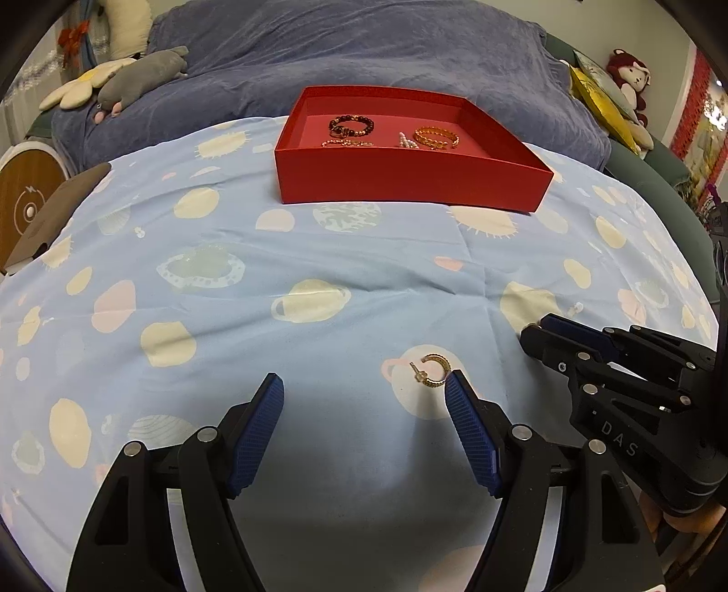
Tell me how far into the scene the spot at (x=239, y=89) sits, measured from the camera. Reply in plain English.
The photo places the spot at (x=239, y=89) at a depth of 56.6cm.

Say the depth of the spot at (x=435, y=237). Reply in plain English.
The spot at (x=435, y=237) has a depth from the camera of 19.8cm.

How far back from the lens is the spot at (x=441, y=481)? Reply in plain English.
Relative to the camera, the spot at (x=441, y=481) sits at a depth of 10.8cm.

